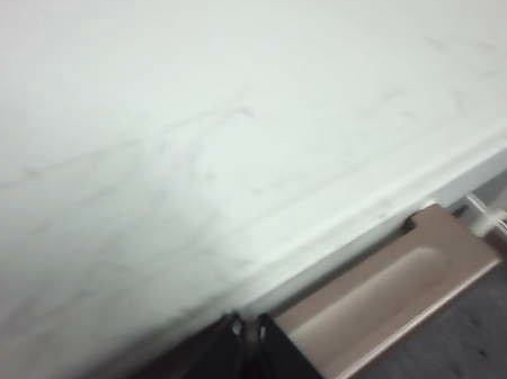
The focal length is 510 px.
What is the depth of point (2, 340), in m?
0.111
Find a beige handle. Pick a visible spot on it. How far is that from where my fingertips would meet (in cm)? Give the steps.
Where the fingertips would meet: pixel (251, 311), depth ≈ 13.3 cm
Beige handle: pixel (354, 317), depth ≈ 13.2 cm
Ahead = object depth − fingertip depth = 13.2 − 13.3 = -0.1 cm
Right of the fingertips ≈ 2.7 cm
Down from the fingertips ≈ 0.1 cm
Straight-line distance = √(ahead² + right² + down²) = √((-0.1)² + 2.7² + 0.1²) = 2.7 cm
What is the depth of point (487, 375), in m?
0.337
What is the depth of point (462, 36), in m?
0.200
